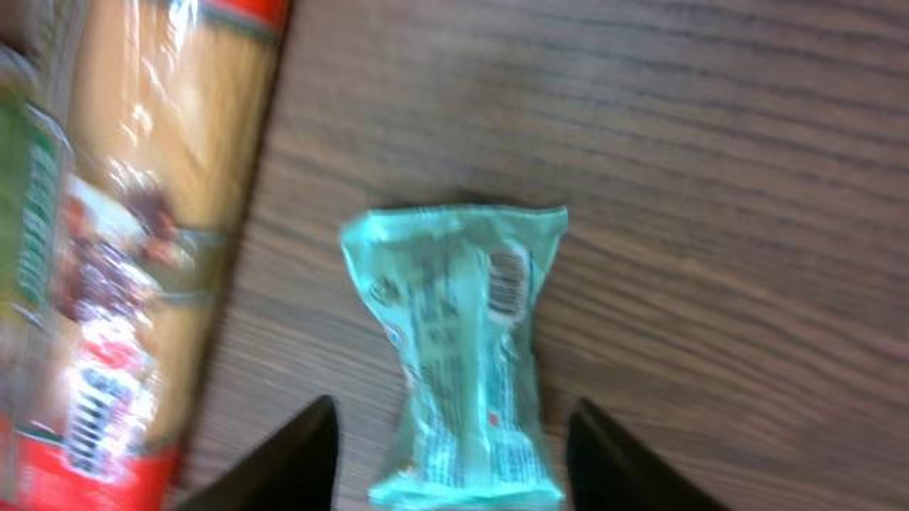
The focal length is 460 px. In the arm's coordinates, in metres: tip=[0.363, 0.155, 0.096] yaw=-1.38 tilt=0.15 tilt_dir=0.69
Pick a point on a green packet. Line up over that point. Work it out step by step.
Green packet: at (449, 263)
Spot straight below the gripper: (465, 295)
Error right in the image ≈ -0.006 m
Error up in the image ≈ 0.010 m
Image right, in the arm's axes = (cos(yaw), sin(yaw)) = (cos(-1.38), sin(-1.38)) = (0.190, -0.982)
Image up, in the arm's axes = (-sin(yaw), cos(yaw)) = (0.982, 0.190)
Move = error right * image right + error up * image up = -0.006 * (0.190, -0.982) + 0.010 * (0.982, 0.190) = (0.009, 0.008) m
New position = tip + move = (0.363, 0.155) + (0.009, 0.008) = (0.372, 0.163) m
Length of the move = sqrt(0.009^2 + 0.008^2) = 0.012 m
Lined up before the move (within 0.02 m)? 0.012 < 0.02, so yes
